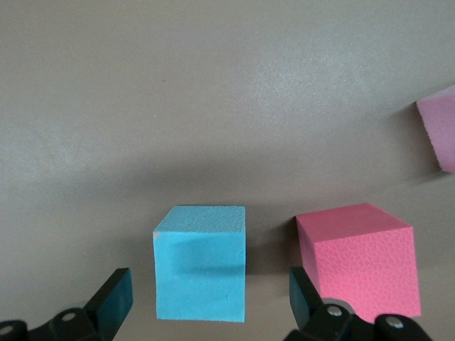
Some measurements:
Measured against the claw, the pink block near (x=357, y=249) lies right.
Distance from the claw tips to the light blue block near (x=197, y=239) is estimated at 2 centimetres.
